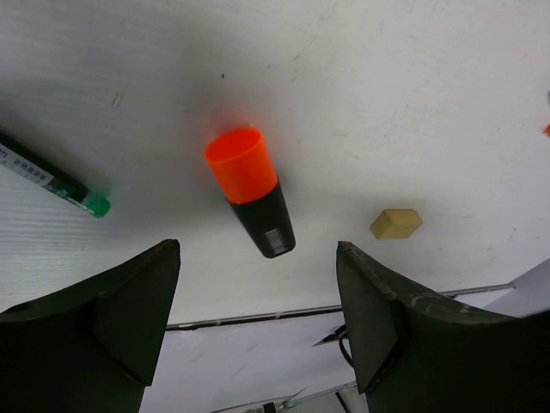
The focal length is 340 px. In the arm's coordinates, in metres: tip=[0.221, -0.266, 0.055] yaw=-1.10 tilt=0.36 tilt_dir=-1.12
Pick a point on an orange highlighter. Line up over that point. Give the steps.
Orange highlighter: at (237, 155)
Spot straight below the gripper: (239, 205)
Offset right in the picture ≈ 0.002 m
Offset up in the picture ≈ 0.032 m
Picture right, in the arm's axes = (cos(yaw), sin(yaw)) = (cos(-1.10), sin(-1.10)) = (0.454, -0.891)
Picture up, in the arm's axes = (-sin(yaw), cos(yaw)) = (0.891, 0.454)
Move = offset right · picture right + offset up · picture up = 0.002 · (0.454, -0.891) + 0.032 · (0.891, 0.454) = (0.029, 0.013) m
Goal = tip + move = (0.221, -0.266) + (0.029, 0.013) = (0.250, -0.253) m
Distance to move = √(0.029² + 0.013²) = 0.032 m
Lined up already (within 0.02 m)? 0.032 ≥ 0.02, so no
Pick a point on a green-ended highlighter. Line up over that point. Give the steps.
Green-ended highlighter: at (18, 158)
Spot straight below the gripper: (239, 205)
Offset right in the picture ≈ -0.075 m
Offset up in the picture ≈ 0.046 m
Picture right, in the arm's axes = (cos(yaw), sin(yaw)) = (cos(-1.10), sin(-1.10)) = (0.454, -0.891)
Picture up, in the arm's axes = (-sin(yaw), cos(yaw)) = (0.891, 0.454)
Move = offset right · picture right + offset up · picture up = -0.075 · (0.454, -0.891) + 0.046 · (0.891, 0.454) = (0.007, 0.088) m
Goal = tip + move = (0.221, -0.266) + (0.007, 0.088) = (0.228, -0.178) m
Distance to move = √(0.007² + 0.088²) = 0.088 m
Lined up already (within 0.02 m)? 0.088 ≥ 0.02, so no
